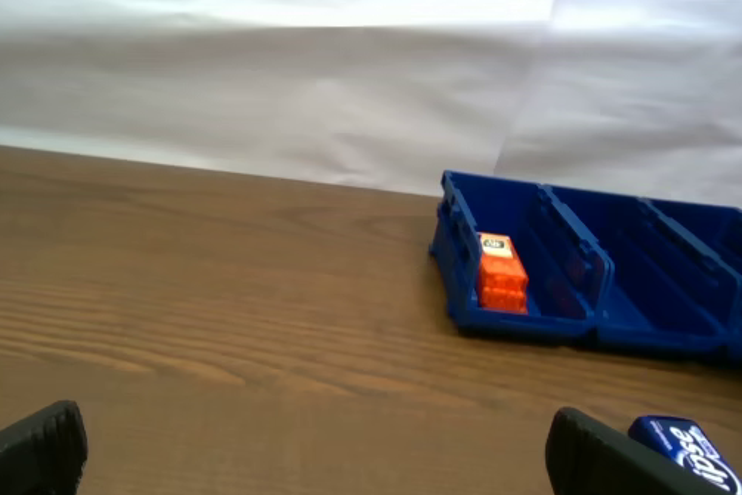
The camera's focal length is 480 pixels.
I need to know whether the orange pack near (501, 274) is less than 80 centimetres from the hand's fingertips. Yes.
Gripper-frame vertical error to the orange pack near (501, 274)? Down: 11.3 centimetres.
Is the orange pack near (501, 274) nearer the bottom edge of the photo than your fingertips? No.
